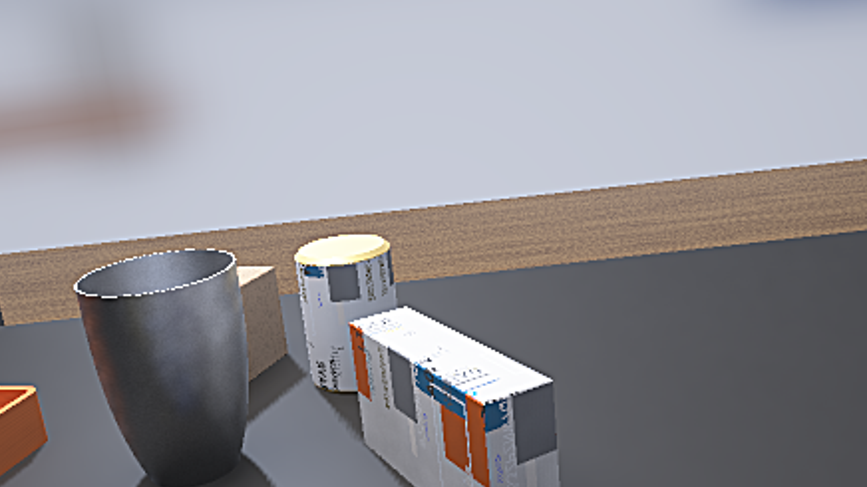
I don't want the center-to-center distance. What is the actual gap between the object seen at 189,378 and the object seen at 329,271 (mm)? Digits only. 74
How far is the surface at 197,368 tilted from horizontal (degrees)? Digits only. 86
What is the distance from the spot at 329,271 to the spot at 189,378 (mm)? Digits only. 149
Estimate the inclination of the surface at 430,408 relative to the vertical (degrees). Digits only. 0
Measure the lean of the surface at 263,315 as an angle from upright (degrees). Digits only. 0
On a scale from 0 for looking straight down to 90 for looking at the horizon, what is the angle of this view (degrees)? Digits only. 75
